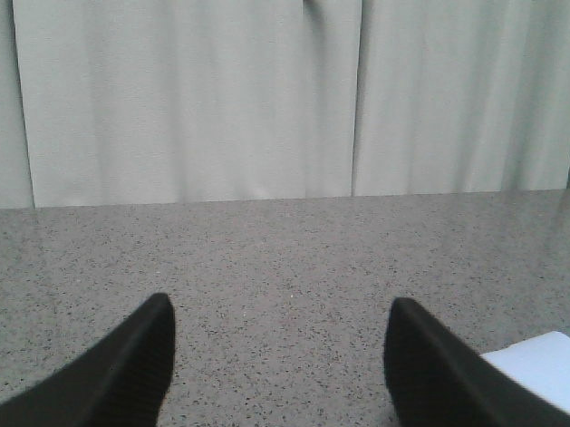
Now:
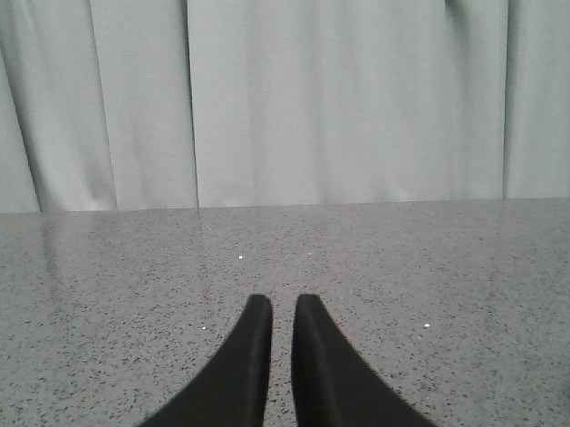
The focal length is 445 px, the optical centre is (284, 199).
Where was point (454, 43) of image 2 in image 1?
[311, 44]
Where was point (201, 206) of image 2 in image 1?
[38, 205]
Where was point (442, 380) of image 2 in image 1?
[273, 426]
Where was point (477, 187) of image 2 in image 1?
[329, 184]
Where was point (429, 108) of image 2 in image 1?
[286, 108]
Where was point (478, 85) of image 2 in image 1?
[331, 89]
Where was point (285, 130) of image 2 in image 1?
[136, 123]
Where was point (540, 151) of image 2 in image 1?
[384, 153]
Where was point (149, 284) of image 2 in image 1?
out of view
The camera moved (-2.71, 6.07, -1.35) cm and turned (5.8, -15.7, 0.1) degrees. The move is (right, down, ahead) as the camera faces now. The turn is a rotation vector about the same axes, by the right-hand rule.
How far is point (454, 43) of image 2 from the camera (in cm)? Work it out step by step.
Match in image 1: (311, 44)
Lens distortion: small
Without the rotation = (311, 44) rotated by (-5.8, 15.7, -0.1) degrees = (436, 86)
Parallax in y = 86 − 43 = 43 px
Pixels from centre = 86 − 199 = -113 px
Depth = (focal length × move down − pixels from centre × move ahead) ÷ parallax = (445 × 6.07 − (-113) × (-1.35)) ÷ 43 = (2701.15 − 152.55) ÷ 43 = 2548.6 ÷ 43 = 59.3 cm
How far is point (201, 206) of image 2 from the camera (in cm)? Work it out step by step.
Match in image 1: (38, 205)
Lens distortion: small
Without the rotation = (38, 205) rotated by (-5.8, 15.7, -0.1) degrees = (178, 248)
Parallax in y = 248 − 206 = 42 px
Pixels from centre = 248 − 199 = 49 px
Depth = (focal length × move down − pixels from centre × move ahead) ÷ parallax = (445 × 6.07 − 49 × (-1.35)) ÷ 42 = (2701.15 − (-66.15)) ÷ 42 = 2767.3 ÷ 42 = 65.9 cm
